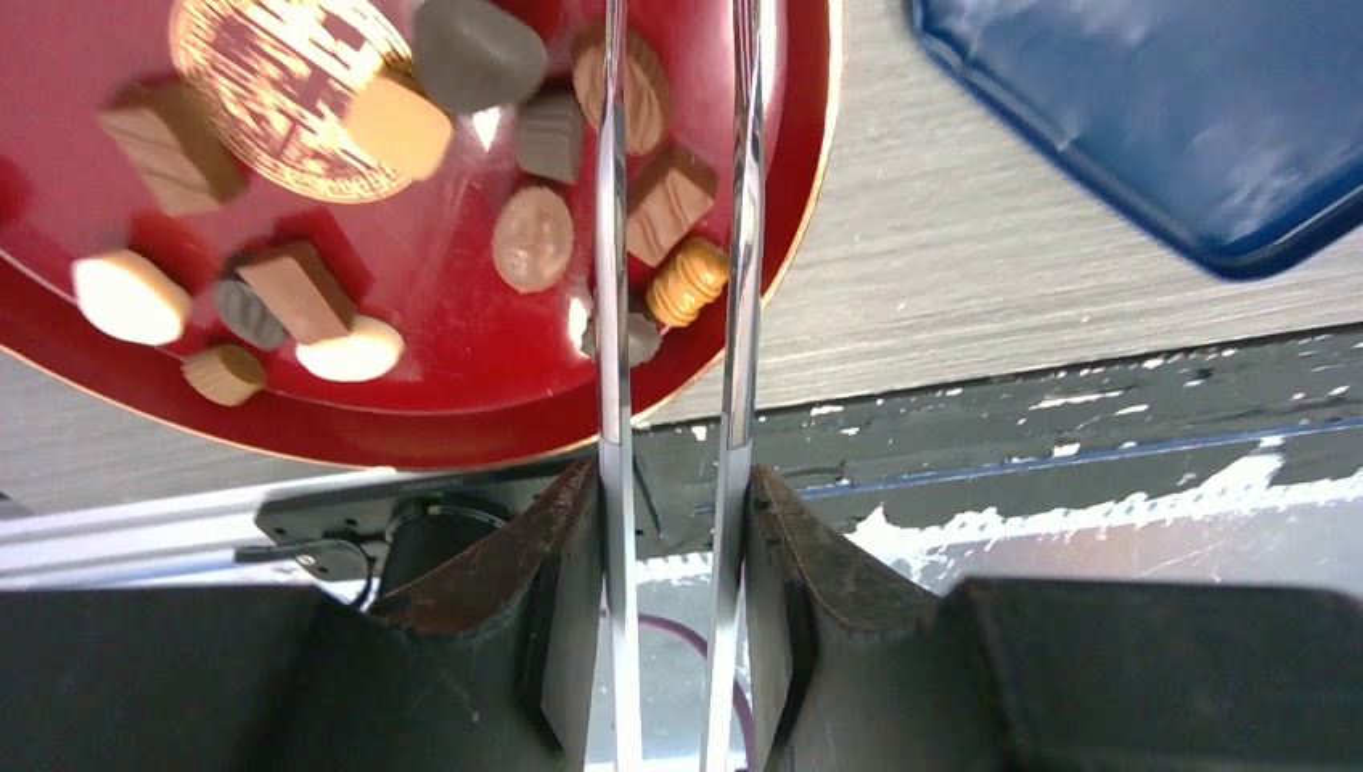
Find the real distance, not the image one, between the blue tray near (1185,100) and the chocolate near (158,127). Answer in mm.
=> 303 mm
How wide does the hand have to open to take the chocolate near (158,127)? Answer in mm.
=> 25 mm
In terms of distance to the camera, which is greater: the red plate near (484,398) or the chocolate near (158,127)?
=> the red plate
